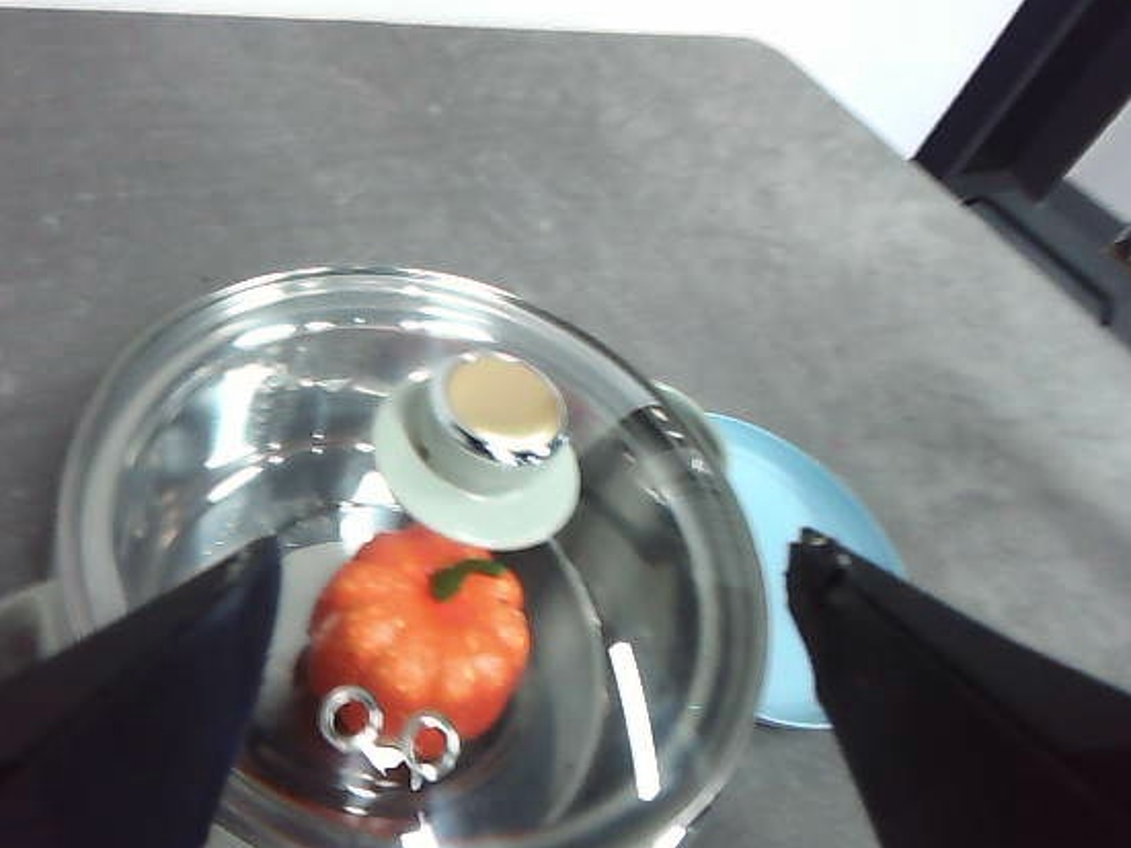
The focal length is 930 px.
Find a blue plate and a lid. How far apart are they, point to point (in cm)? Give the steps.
Blue plate: at (785, 491), depth ≈ 58.7 cm
Lid: at (516, 656), depth ≈ 33.0 cm
Difference in the image plane ≈ 16.5 cm
Depth difference = 58.7 − 33.0 = 25.7 cm
Distance = √(difference in the image plane² + depth difference²) = √(16.5² + 25.7²) = 30.5 cm
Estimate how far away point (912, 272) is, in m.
0.85
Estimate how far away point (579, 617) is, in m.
0.40
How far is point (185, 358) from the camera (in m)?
0.33
